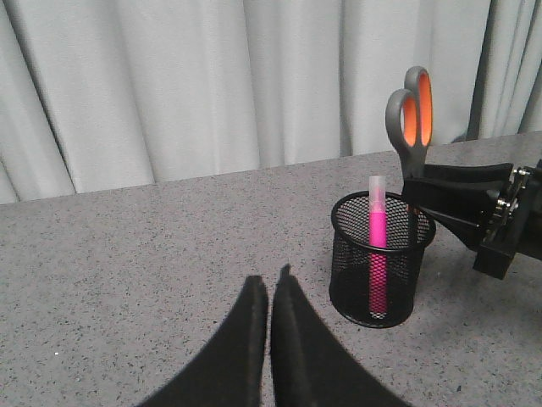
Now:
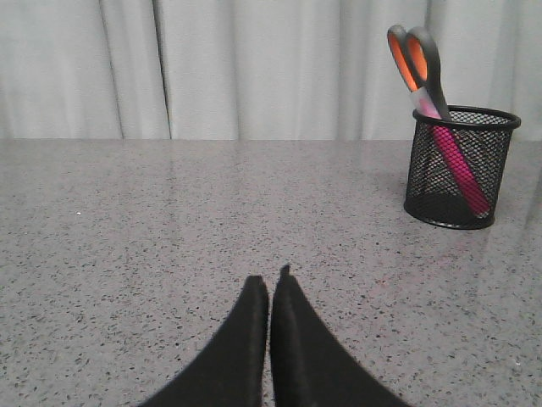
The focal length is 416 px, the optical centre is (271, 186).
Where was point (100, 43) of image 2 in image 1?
out of view
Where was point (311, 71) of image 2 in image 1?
[224, 107]
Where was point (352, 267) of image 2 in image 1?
out of view
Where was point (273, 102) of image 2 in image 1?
[187, 137]
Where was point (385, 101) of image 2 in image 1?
[305, 125]
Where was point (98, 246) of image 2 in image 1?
out of view
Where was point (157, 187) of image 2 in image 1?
[66, 301]
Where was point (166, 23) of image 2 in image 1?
[43, 74]
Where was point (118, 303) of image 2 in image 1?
out of view
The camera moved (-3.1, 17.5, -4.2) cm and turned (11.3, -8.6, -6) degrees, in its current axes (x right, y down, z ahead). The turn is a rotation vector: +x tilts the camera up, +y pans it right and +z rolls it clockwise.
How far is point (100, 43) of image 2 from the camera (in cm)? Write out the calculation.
Match in image 1: out of view, so can't triangulate
Depth ≈ 59.1 cm
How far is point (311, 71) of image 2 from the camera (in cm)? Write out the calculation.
Match in image 1: (224, 107)
Lens distortion: small
Corrected for the turn = (224, 107) rotated by (-11.3, 8.6, 6) degrees = (291, 189)
Parallax in y = 189 - 71 = 118 px
Pixels from centre = 189 - 186 = 3 px
Depth = (focal length · move down - pixels from centre · move ahead) / parallax = (416 · 17.5 - 3 · (-4.2)) / 118 = (7280 - (-12.6)) / 118 = 7292.6 / 118 = 61.8 cm
